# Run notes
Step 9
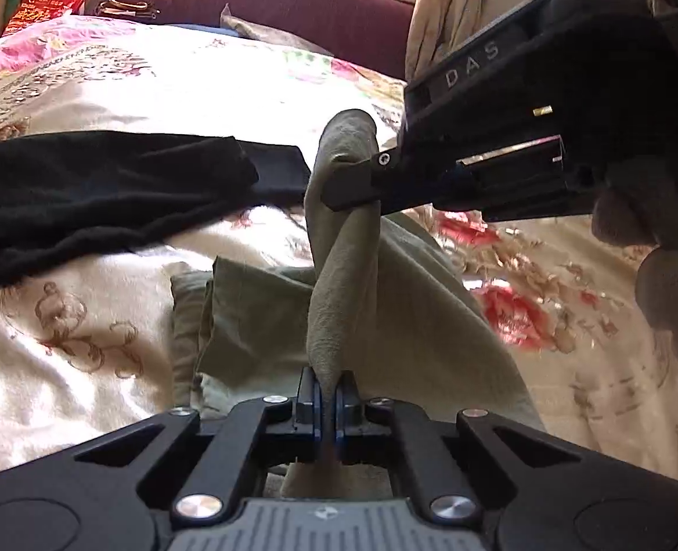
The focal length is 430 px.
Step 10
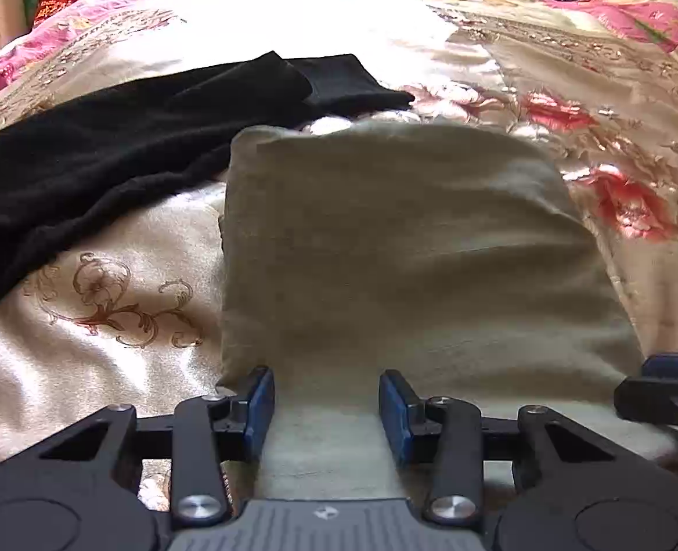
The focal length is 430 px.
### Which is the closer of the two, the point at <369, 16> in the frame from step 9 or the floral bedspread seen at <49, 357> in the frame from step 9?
floral bedspread seen at <49, 357> in the frame from step 9

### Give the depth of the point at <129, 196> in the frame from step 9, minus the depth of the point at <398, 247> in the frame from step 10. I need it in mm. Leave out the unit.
146

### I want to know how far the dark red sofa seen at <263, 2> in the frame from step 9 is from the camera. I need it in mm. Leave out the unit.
1824

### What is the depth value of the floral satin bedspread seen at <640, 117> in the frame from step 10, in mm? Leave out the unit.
432

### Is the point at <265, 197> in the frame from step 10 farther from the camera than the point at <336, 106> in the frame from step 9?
Nope.

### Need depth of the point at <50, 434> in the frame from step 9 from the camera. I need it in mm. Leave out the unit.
174

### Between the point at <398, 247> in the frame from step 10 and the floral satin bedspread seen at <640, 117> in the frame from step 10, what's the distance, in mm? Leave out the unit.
480

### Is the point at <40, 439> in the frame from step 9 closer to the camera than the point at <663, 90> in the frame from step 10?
Yep.

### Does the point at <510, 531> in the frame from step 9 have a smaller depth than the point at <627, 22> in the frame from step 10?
Yep.

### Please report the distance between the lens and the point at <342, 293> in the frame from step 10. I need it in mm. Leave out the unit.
170

